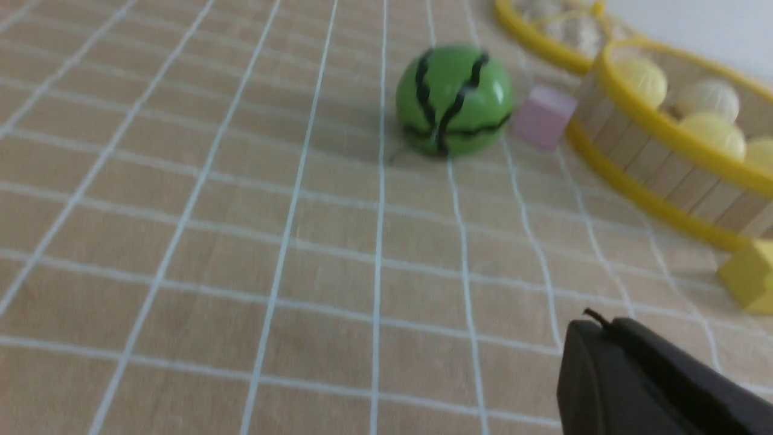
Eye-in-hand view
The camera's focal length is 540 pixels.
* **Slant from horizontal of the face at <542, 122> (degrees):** 88
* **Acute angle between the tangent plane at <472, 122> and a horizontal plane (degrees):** 71
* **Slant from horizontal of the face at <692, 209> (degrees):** 89
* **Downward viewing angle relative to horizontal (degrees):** 39
